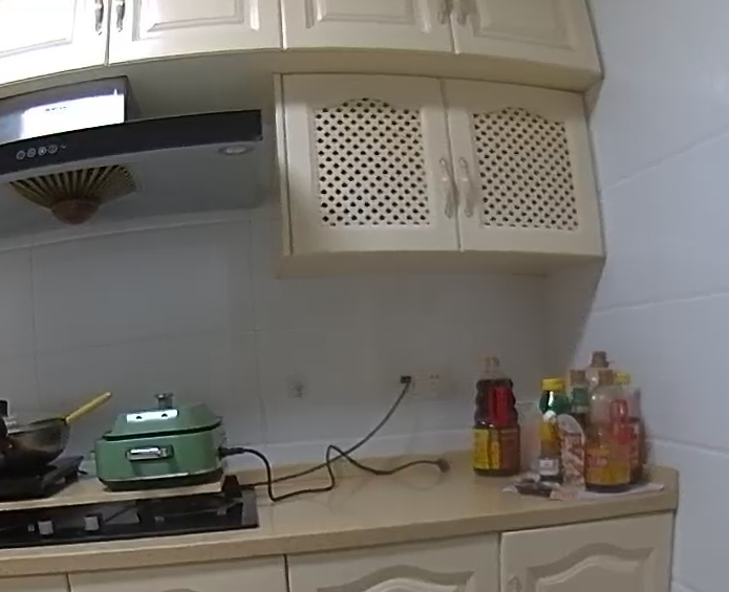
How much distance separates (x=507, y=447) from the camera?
1512mm

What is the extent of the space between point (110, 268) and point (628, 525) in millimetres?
1409

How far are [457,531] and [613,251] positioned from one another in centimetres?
75.8

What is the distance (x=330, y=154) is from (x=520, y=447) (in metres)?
0.840

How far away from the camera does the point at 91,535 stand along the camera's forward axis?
109.2 cm

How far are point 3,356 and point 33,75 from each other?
76.1 centimetres

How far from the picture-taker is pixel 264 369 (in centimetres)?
168.4

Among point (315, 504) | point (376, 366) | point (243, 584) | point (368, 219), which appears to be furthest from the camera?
point (376, 366)

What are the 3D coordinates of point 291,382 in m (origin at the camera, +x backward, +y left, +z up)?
(-1.687, 0.190, -0.224)

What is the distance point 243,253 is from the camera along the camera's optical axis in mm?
1731

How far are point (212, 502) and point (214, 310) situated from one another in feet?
2.075

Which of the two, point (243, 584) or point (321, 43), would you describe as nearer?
point (243, 584)

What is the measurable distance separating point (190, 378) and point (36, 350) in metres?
0.437

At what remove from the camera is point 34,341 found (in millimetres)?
1607

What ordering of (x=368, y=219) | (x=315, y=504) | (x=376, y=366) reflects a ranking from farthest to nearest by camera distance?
(x=376, y=366)
(x=368, y=219)
(x=315, y=504)

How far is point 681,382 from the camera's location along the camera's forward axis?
119.6 centimetres

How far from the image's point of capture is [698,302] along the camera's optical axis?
3.786 ft

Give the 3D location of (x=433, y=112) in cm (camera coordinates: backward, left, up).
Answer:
(-156.1, -16.8, 45.5)

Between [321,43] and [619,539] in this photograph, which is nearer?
[619,539]

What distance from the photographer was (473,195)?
1538mm

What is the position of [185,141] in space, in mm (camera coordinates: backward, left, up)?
(-1264, 347, 323)

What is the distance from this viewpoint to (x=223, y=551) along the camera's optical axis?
3.499 feet

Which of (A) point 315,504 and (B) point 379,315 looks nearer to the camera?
(A) point 315,504
